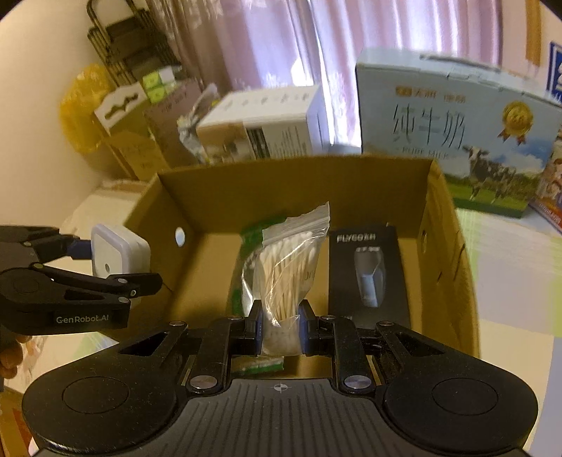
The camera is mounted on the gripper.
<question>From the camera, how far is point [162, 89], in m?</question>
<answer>About 1.014 m.</answer>
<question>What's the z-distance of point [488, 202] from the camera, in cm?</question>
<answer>About 29.0 cm.</answer>
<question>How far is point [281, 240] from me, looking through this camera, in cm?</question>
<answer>About 14.5 cm.</answer>
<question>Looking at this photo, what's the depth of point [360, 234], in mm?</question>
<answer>About 282 mm.</answer>
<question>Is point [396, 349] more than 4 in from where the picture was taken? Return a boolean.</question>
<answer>False</answer>
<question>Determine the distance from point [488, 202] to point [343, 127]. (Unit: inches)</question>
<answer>About 43.6 in.</answer>
